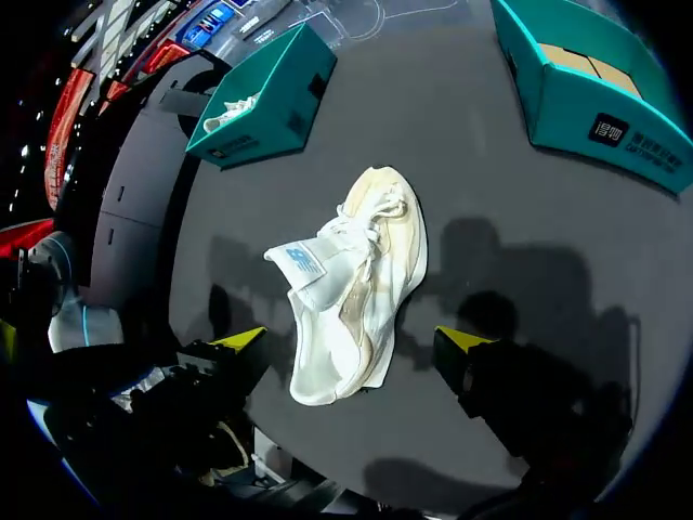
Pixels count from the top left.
<question>From the camera, how far is the shoe at (374, 238)? Tell me briefly.</question>
<answer>Around 226 mm.</answer>
<question>Please report the distance between the lens and point (334, 105). Tell me briefly.</question>
<answer>About 403 mm.</answer>
<question>Give the depth of point (491, 140) relative to the camera. Tell me briefly.</question>
<answer>Estimated at 247 mm.</answer>
